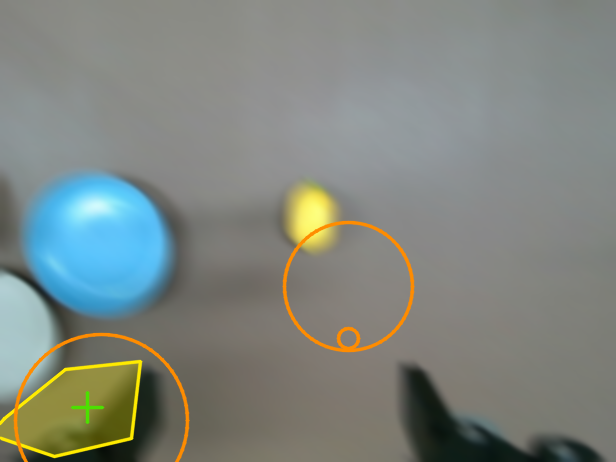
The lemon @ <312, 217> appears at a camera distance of 524 mm.
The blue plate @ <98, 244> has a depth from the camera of 586 mm.
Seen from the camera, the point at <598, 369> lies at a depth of 604 mm.
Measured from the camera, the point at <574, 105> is 551 mm away.
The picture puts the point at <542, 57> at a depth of 544 mm.
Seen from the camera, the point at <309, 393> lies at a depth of 622 mm.
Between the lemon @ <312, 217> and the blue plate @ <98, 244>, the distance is 311 mm.
